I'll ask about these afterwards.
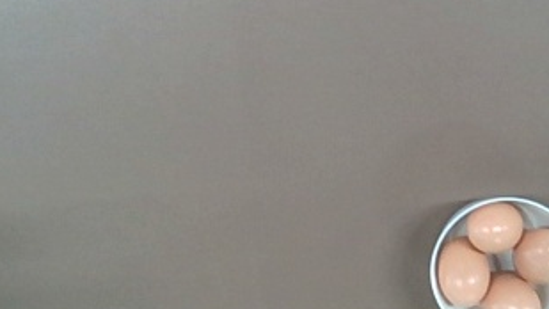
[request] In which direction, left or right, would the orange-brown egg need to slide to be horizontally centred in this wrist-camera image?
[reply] left
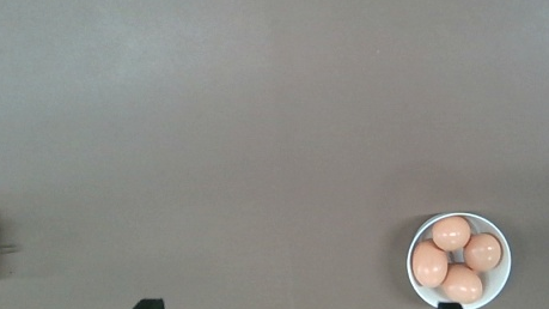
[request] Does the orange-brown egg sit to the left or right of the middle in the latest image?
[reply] right
